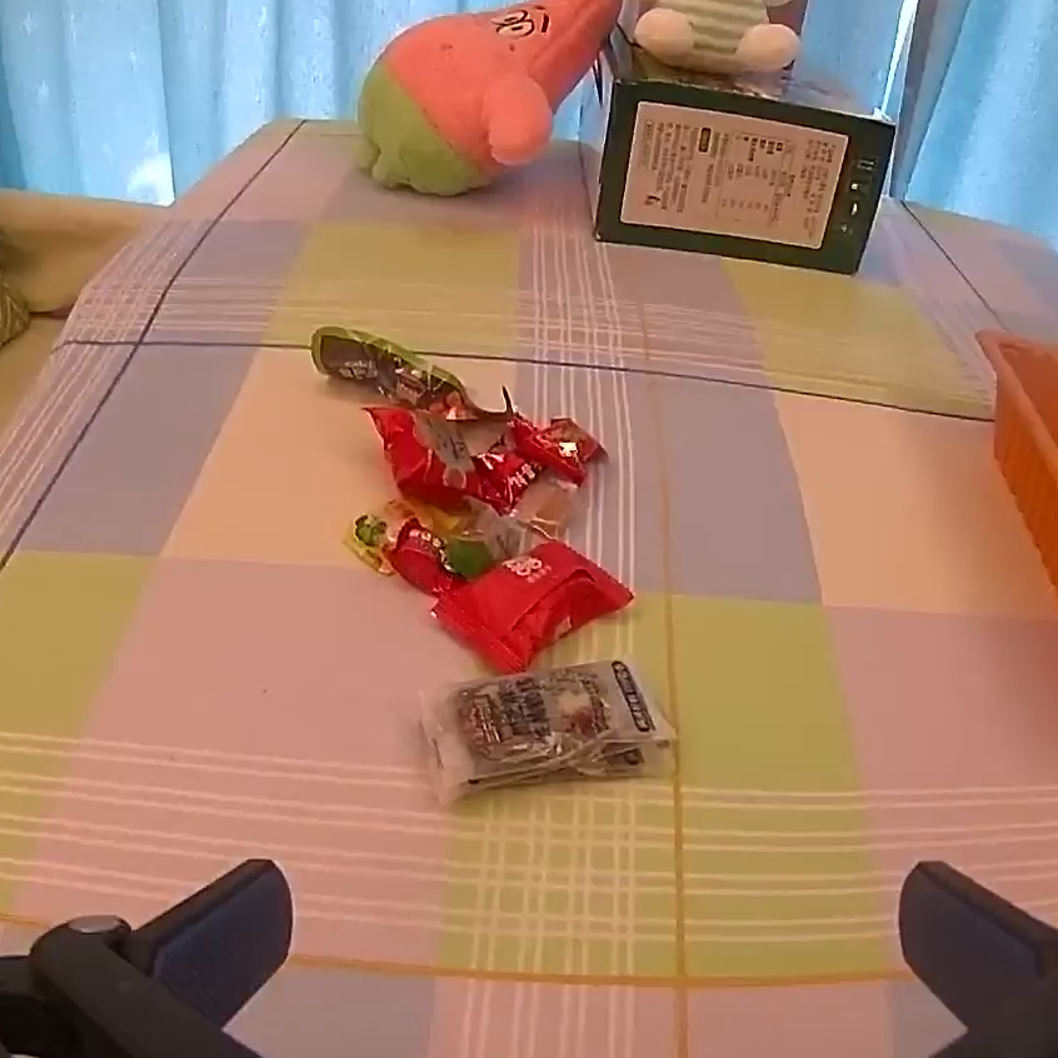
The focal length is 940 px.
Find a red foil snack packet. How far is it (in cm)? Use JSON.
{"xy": [513, 612], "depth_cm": 36.0}
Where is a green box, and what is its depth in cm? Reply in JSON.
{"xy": [749, 165], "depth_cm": 59.6}
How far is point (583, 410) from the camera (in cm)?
49.0
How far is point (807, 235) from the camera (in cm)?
63.8
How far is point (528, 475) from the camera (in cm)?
43.0
